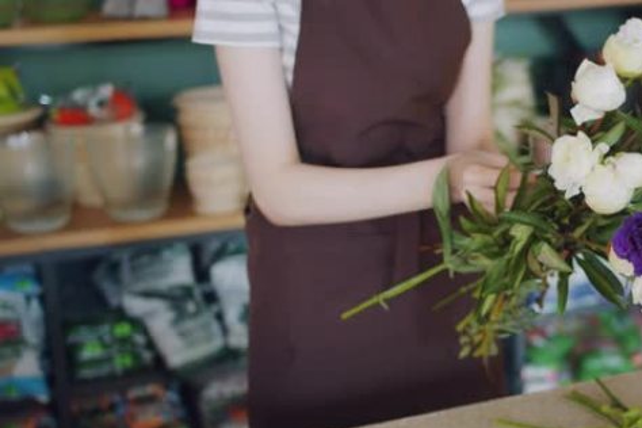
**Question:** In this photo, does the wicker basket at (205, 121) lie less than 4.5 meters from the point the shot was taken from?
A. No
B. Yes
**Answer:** B.

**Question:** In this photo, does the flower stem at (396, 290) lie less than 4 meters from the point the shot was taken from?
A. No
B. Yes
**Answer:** B.

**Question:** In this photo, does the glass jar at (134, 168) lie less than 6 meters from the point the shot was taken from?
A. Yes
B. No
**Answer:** A.

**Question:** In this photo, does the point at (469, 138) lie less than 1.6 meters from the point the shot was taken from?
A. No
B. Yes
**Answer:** A.

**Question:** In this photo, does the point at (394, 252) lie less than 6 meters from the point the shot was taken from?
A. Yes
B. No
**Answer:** A.

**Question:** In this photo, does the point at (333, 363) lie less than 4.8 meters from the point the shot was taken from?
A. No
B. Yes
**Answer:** B.

